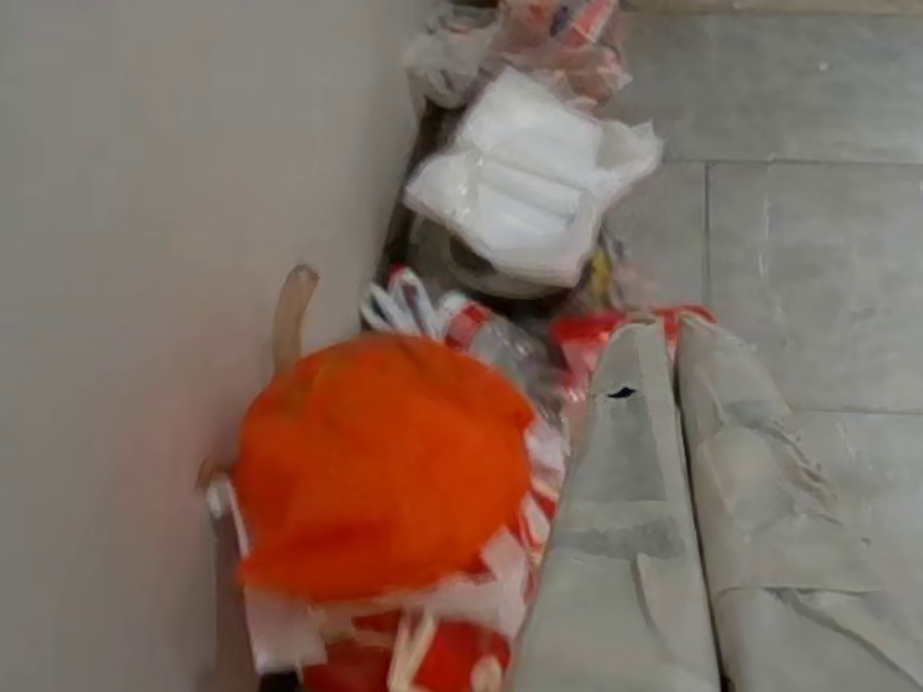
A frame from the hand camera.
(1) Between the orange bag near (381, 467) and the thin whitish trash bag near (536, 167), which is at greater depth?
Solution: The thin whitish trash bag
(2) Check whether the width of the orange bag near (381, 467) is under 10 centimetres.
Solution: No
